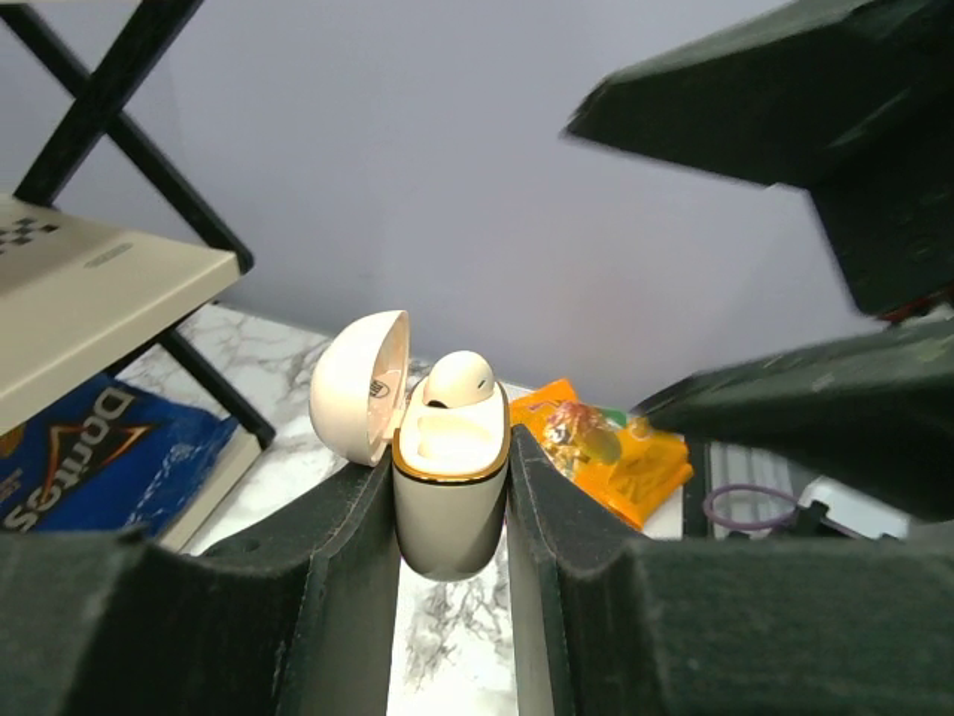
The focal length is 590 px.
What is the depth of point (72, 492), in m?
0.472
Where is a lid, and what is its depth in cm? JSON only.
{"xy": [359, 376], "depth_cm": 10.5}
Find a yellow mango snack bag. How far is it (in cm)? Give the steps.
Pixel: (628, 463)
Edge pixels: (534, 394), (672, 493)
Apparent span = √((672 − 534)² + (493 − 394)²) = 170 px
Physical span ≈ 17.7 cm
Depth = focal length × physical span / apparent span = 590 × 17.7 / 170 = 61.4 cm
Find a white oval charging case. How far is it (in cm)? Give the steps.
Pixel: (449, 451)
Edge pixels: (349, 325), (498, 537)
Apparent span = √((498 − 349)² + (537 − 325)²) = 259 px
Physical span ≈ 5.1 cm
Depth = focal length × physical span / apparent span = 590 × 5.1 / 259 = 11.6 cm
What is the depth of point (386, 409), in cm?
11.8
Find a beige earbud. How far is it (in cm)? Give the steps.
Pixel: (462, 376)
Edge pixels: (427, 379), (494, 379)
Apparent span = 494 − 427 = 67 px
Physical span ≈ 1.5 cm
Depth = focal length × physical span / apparent span = 590 × 1.5 / 67 = 13.2 cm
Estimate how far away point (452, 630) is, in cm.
47.9
